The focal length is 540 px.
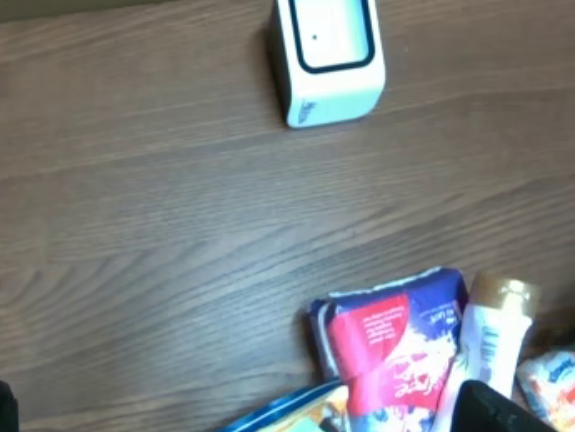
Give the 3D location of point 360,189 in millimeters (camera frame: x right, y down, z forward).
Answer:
(69, -26, 536)

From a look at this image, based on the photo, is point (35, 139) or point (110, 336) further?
point (35, 139)

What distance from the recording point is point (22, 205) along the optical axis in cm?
46.7

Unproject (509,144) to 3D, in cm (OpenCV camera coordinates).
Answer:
(22.4, -7.3, 58.3)

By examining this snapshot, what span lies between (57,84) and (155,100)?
0.319 ft

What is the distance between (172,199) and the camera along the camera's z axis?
1.627 feet

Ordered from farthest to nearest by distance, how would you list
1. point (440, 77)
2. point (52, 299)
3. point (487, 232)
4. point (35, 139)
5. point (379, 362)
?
point (440, 77)
point (487, 232)
point (35, 139)
point (52, 299)
point (379, 362)

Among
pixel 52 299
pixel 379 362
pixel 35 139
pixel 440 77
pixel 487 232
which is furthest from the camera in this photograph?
pixel 440 77

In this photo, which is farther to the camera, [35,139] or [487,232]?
[487,232]

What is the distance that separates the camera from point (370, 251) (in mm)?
520

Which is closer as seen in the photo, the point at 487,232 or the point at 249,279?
the point at 249,279

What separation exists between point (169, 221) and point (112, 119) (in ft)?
0.380

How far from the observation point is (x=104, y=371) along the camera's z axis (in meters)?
0.442

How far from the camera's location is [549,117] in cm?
60.2

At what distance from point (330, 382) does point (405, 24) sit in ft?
1.283

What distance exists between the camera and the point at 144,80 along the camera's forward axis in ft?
1.721

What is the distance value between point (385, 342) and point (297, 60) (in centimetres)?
25.0

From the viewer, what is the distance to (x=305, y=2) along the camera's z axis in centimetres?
48.3

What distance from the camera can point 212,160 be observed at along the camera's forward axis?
514 millimetres

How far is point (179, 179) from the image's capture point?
50.3cm

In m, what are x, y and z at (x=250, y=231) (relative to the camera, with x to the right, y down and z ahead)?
(-0.035, 0.014, 0.502)

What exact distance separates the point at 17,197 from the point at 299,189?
0.261 metres

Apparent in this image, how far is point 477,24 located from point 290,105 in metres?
0.261
